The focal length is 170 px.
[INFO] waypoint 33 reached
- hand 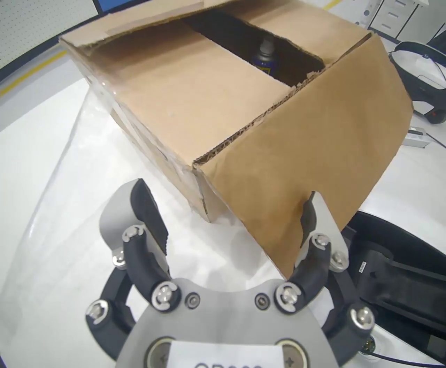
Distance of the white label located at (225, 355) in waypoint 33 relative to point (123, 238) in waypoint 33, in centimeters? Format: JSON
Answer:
{"estimate_cm": 6.4}
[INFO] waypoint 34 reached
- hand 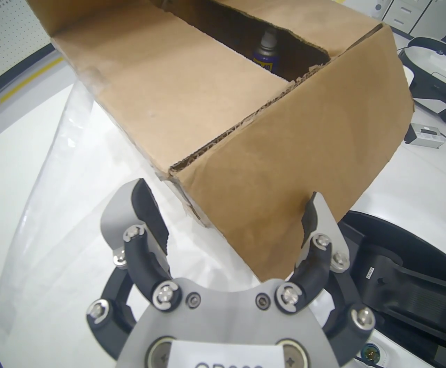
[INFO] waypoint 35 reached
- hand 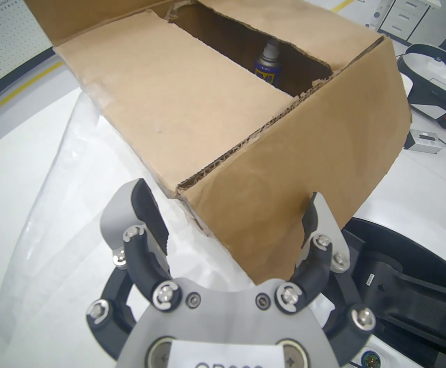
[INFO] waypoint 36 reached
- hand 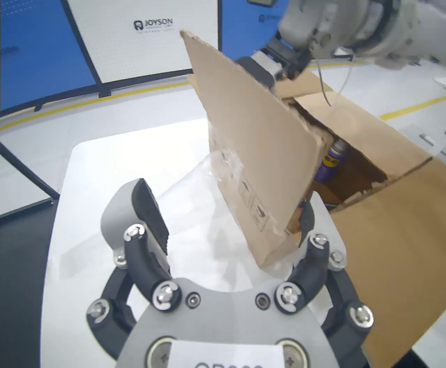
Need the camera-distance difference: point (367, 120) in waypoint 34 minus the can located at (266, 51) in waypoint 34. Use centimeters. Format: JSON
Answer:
{"estimate_cm": -9.9}
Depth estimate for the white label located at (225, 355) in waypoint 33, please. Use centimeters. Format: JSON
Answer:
{"estimate_cm": 4.6}
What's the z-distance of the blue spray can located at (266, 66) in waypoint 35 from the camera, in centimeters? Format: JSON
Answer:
{"estimate_cm": 26.0}
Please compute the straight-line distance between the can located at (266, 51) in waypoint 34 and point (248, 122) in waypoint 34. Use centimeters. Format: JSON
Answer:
{"estimate_cm": 22.9}
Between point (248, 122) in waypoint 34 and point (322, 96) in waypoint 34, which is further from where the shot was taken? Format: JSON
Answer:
{"estimate": "point (322, 96) in waypoint 34"}
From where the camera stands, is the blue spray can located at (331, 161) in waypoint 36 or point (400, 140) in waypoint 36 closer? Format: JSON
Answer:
{"estimate": "point (400, 140) in waypoint 36"}
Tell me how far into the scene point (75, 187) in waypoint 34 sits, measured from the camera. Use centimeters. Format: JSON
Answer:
{"estimate_cm": 25.6}
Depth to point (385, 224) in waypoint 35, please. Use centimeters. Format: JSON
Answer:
{"estimate_cm": 51.3}
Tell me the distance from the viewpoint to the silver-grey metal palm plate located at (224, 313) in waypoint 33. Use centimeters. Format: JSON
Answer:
{"estimate_cm": 5.6}
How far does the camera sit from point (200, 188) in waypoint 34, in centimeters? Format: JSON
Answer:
{"estimate_cm": 9.2}
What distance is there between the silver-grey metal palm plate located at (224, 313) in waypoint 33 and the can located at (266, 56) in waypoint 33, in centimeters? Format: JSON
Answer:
{"estimate_cm": 34.0}
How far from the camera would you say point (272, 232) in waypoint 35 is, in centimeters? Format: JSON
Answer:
{"estimate_cm": 12.0}
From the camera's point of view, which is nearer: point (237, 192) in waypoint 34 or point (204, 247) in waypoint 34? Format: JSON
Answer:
{"estimate": "point (237, 192) in waypoint 34"}
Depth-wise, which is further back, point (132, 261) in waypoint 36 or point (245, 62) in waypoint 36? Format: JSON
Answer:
{"estimate": "point (245, 62) in waypoint 36"}
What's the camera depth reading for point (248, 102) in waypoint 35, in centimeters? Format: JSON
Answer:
{"estimate_cm": 11.6}
